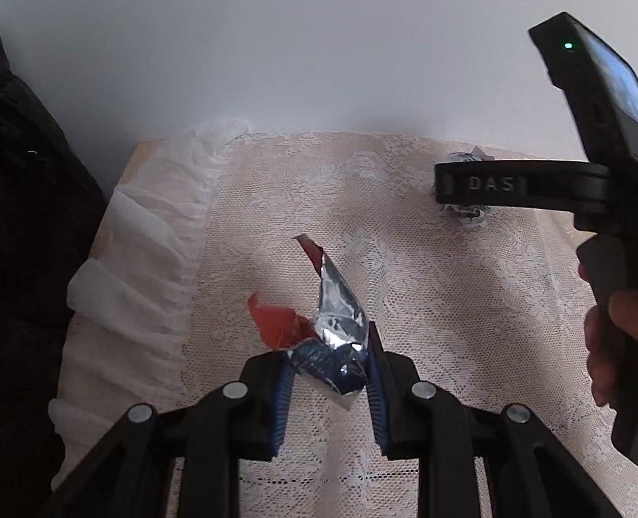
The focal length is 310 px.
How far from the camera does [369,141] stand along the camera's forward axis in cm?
28.3

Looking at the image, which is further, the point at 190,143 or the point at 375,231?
the point at 190,143

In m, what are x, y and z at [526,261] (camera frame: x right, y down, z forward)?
(0.174, 0.002, 0.222)

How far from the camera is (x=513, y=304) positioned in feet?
0.662

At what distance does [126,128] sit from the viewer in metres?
0.271

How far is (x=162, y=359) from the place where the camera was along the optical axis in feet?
0.557

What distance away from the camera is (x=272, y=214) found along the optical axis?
0.233 meters

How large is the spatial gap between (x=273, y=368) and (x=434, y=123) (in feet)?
0.946

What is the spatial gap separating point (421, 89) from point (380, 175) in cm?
9.6

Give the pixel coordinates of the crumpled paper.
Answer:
(466, 212)

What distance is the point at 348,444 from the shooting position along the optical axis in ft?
0.504

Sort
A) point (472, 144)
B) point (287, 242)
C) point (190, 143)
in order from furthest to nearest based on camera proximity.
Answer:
point (472, 144), point (190, 143), point (287, 242)

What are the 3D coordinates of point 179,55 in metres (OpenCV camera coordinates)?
(-0.124, -0.178, 0.213)

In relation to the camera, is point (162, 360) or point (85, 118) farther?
point (85, 118)

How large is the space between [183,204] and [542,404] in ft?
1.012

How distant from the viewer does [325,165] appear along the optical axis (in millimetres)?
263

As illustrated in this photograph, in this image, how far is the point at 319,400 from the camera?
16.7 centimetres

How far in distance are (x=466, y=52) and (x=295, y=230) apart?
21.9 centimetres
